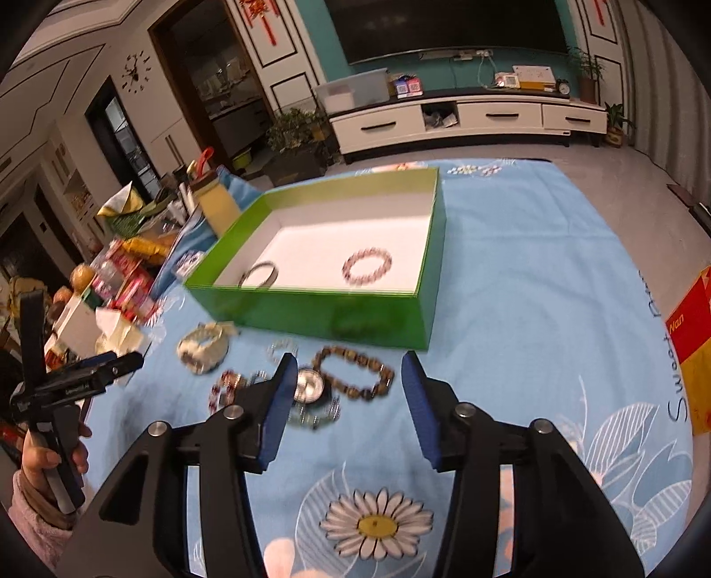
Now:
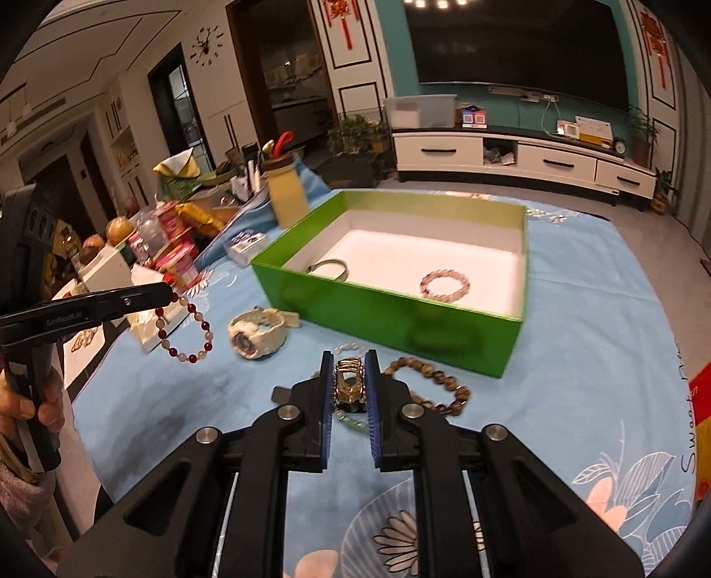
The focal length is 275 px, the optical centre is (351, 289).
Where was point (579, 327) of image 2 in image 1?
[517, 281]
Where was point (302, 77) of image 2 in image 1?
[235, 82]
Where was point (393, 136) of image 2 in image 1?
[331, 121]
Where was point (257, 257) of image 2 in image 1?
[189, 280]
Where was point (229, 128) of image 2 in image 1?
[172, 148]
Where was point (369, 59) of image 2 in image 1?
[295, 51]
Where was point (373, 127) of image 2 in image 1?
[310, 116]
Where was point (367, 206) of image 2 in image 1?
[292, 202]
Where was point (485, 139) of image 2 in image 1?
[422, 105]
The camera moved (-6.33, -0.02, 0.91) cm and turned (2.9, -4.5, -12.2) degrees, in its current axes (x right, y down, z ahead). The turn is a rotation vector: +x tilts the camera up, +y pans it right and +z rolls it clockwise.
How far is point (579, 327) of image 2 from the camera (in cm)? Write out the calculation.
Same point in image 1: (517, 281)
Lens distortion: too large to triangulate
Depth ≈ 21.6 cm
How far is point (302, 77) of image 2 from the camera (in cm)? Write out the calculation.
Same point in image 1: (235, 82)
Lens distortion: too large to triangulate
Depth ≈ 316.2 cm
